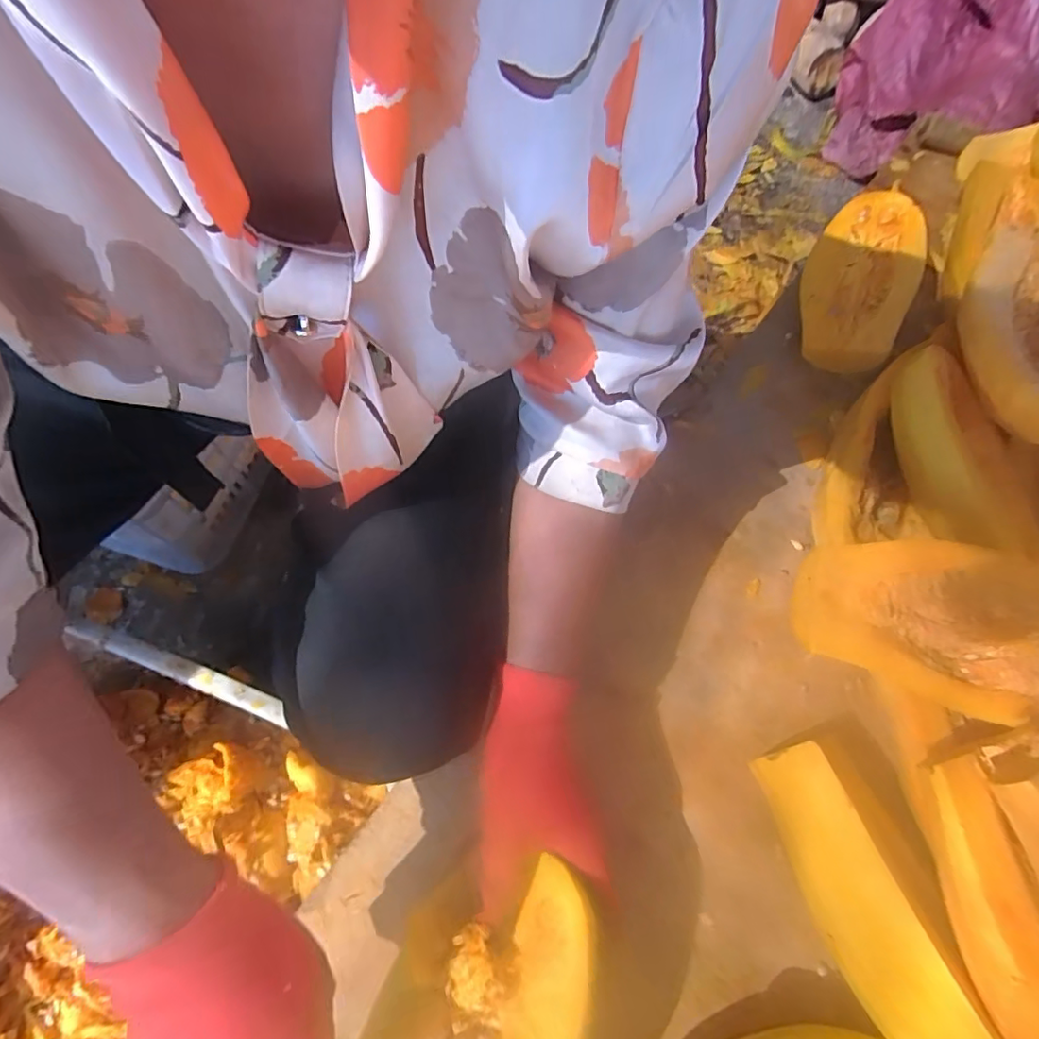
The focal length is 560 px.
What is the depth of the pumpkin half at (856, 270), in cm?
56.5
